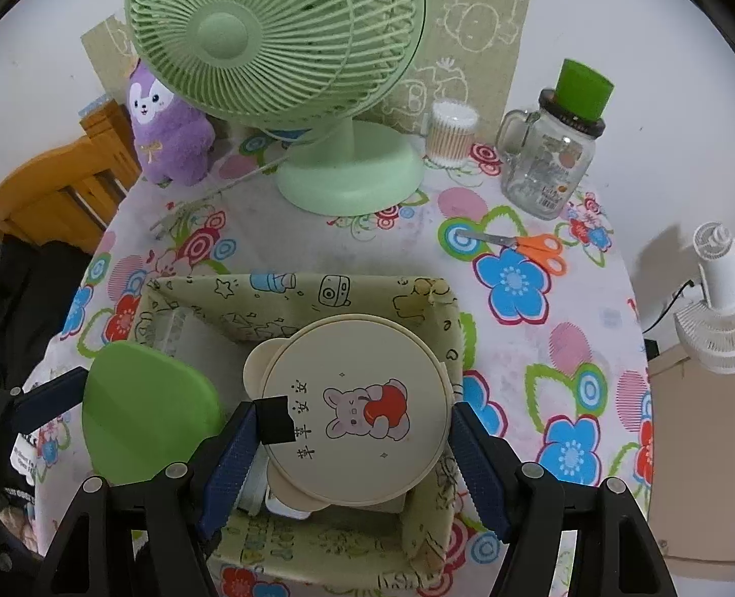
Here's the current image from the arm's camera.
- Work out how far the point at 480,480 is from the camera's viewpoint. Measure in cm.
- 7.7 centimeters
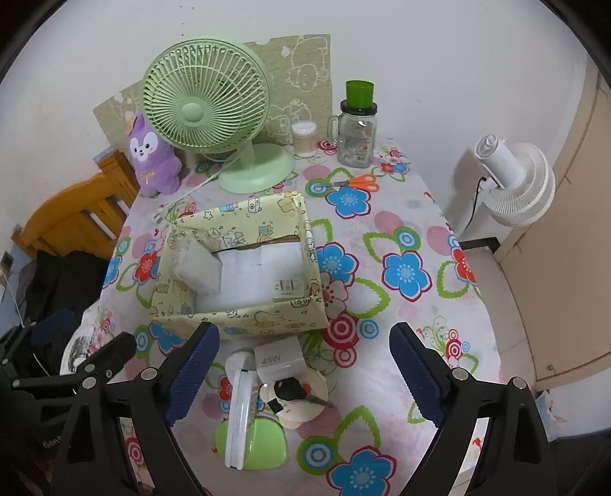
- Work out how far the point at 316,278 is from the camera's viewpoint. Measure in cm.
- 23.3 centimeters
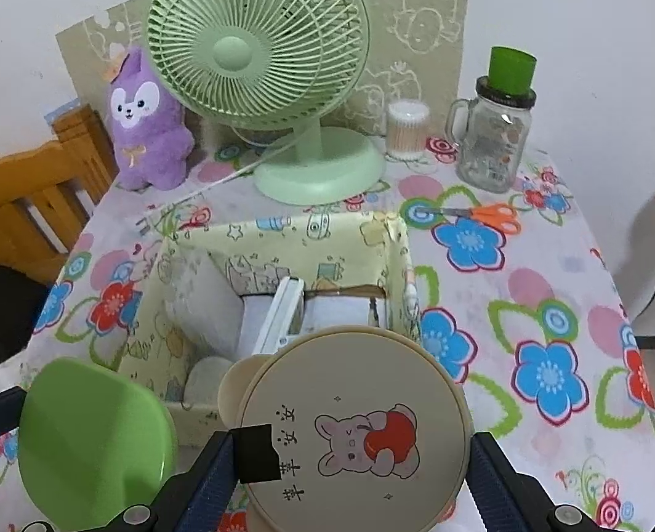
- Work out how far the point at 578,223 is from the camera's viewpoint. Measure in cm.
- 42.0 centimeters
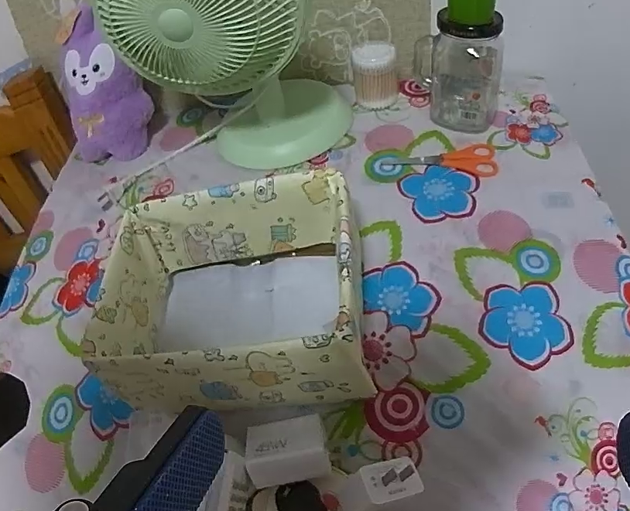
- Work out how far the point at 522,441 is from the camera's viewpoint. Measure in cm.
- 30.9 centimeters
